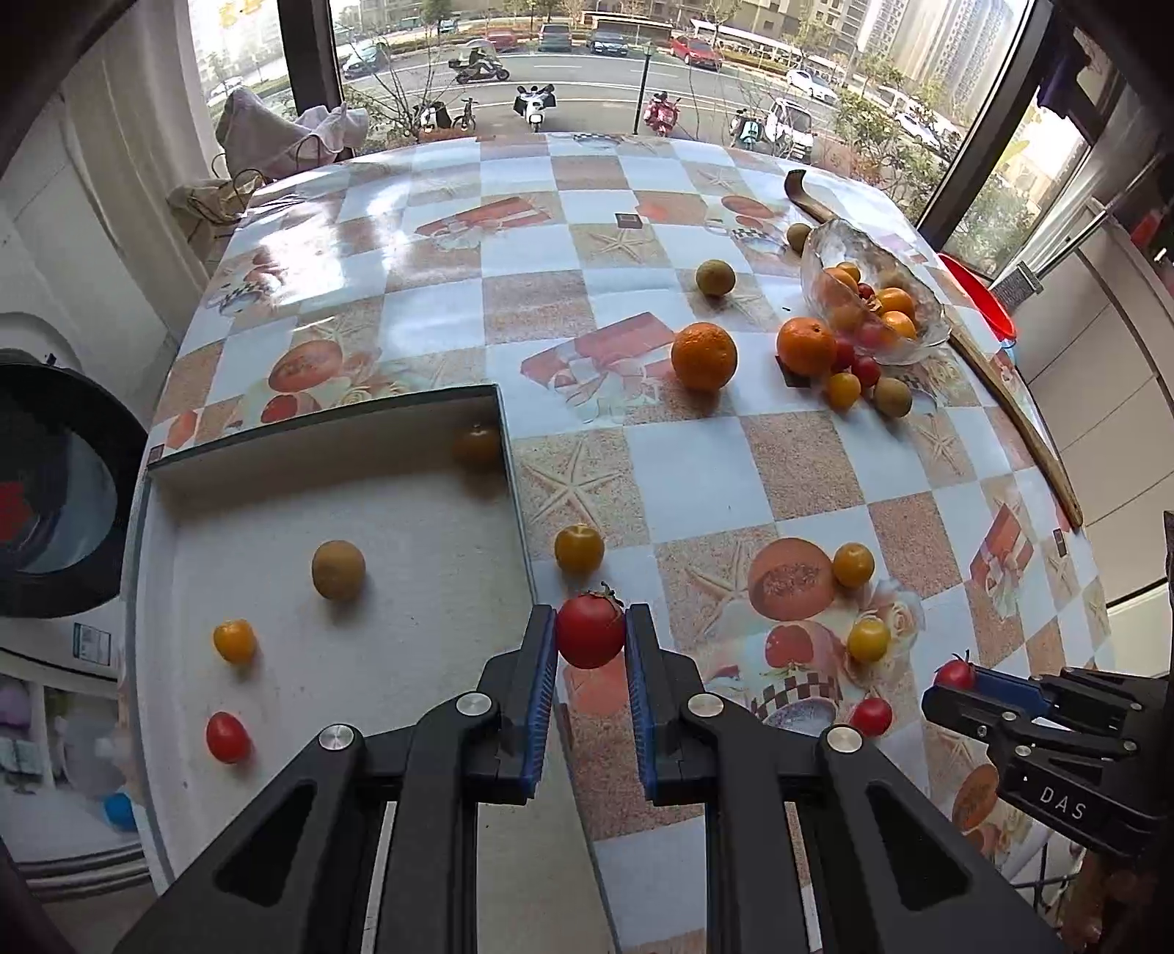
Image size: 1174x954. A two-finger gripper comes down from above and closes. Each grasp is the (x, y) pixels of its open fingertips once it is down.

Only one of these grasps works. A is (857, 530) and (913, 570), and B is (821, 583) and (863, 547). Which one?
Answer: B

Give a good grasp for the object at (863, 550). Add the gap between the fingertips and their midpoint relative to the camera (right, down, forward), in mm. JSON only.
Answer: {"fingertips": [[813, 545], [876, 591]], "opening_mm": 46, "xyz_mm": [130, 34, 203]}

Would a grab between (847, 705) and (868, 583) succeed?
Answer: No

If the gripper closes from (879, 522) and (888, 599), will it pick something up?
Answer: No

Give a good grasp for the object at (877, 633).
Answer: [[853, 600], [864, 685]]

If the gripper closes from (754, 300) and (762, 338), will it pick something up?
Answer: No

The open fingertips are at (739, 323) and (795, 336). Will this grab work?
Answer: No

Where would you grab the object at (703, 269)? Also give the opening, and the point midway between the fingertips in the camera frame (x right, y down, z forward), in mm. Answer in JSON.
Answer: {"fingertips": [[675, 279], [747, 292]], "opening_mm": 52, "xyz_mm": [81, -146, 273]}

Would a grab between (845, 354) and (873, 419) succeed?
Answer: No

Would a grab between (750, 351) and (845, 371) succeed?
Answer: No

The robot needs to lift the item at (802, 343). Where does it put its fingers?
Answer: [[761, 329], [837, 385]]

